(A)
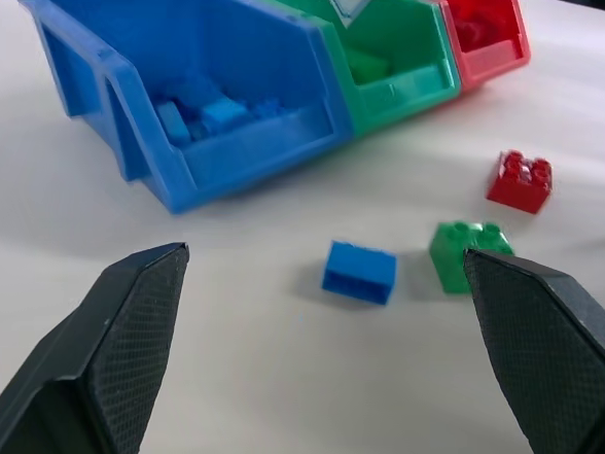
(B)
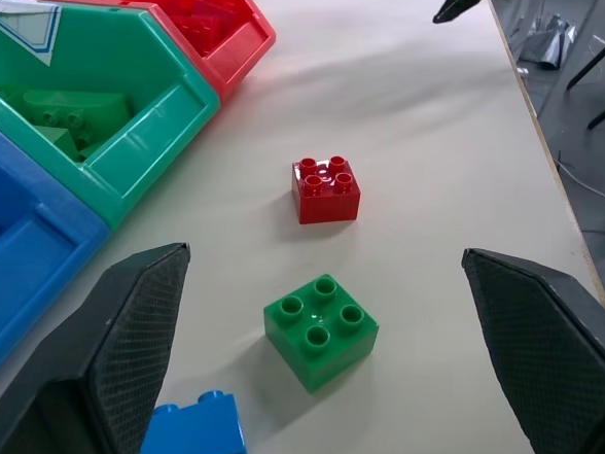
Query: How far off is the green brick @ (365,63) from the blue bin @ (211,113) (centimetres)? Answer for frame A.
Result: 17.6
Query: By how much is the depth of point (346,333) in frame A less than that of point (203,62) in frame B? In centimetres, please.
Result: 8.2
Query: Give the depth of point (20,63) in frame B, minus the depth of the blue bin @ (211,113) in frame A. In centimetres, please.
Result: 5.0
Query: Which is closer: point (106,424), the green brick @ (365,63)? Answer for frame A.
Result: point (106,424)
